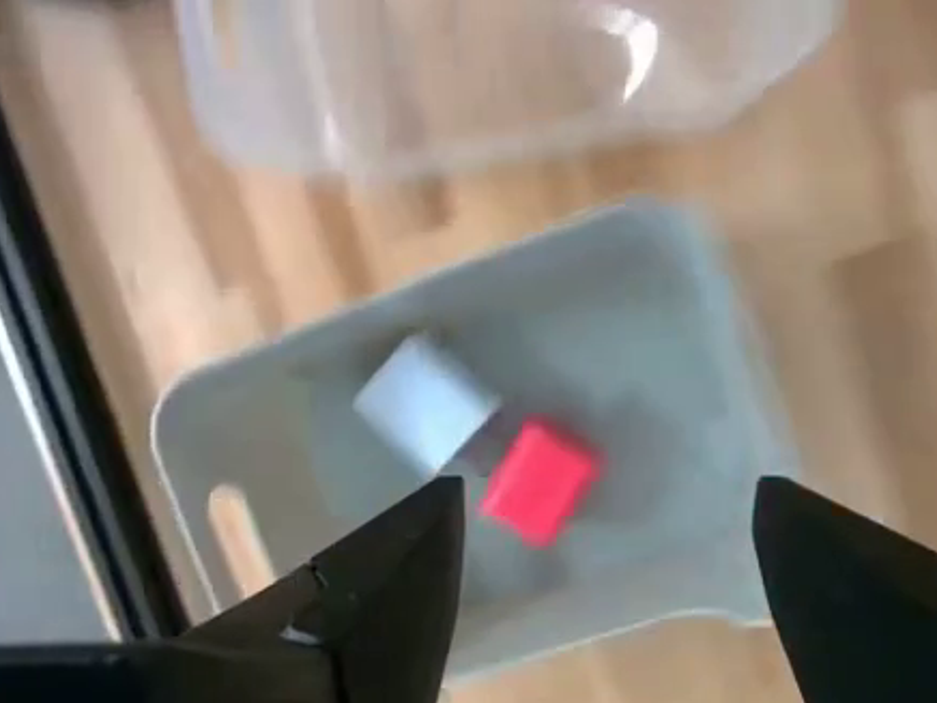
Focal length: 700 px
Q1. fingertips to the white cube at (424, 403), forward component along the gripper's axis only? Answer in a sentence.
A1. To be level with the white cube at (424, 403), the gripper must still advance 15.8cm.

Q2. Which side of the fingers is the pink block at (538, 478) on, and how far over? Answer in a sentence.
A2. With respect to the gripper tips, the lateral displacement of the pink block at (538, 478) is 2.0cm left.

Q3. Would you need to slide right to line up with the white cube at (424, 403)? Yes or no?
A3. no

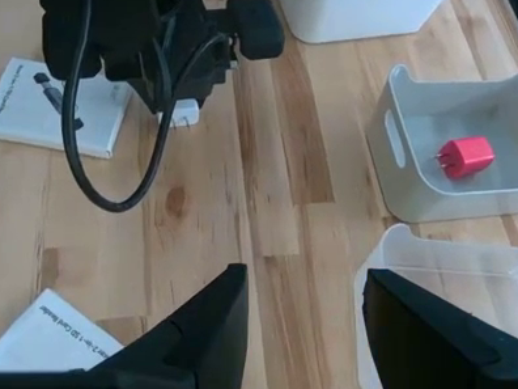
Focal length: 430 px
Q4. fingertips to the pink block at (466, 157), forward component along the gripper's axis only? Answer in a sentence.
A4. To be level with the pink block at (466, 157), the gripper must still advance 32.1cm.

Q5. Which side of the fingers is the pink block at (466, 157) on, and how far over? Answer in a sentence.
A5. With respect to the gripper tips, the lateral displacement of the pink block at (466, 157) is 18.5cm right.

